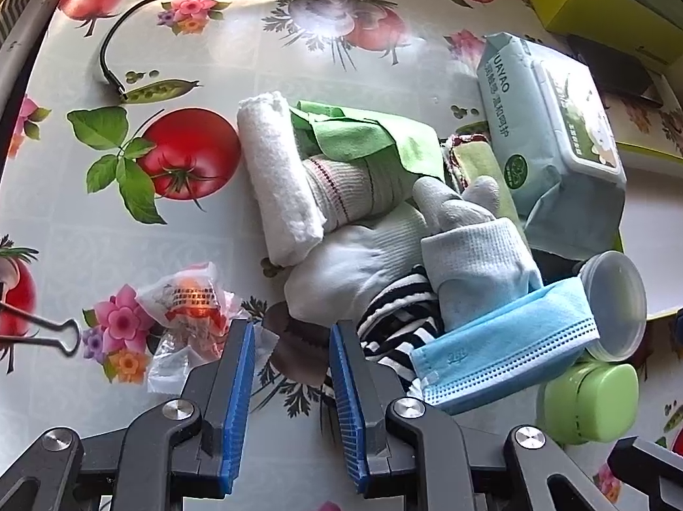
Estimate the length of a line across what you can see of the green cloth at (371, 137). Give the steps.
Actual size ≈ 8.8 cm
Edges: (293, 123), (440, 151)
Apparent size = √((440 − 293)² + (151 − 123)²) = 150 px
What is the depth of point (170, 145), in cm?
25.3
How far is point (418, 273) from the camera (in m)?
0.196
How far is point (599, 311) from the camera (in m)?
0.183
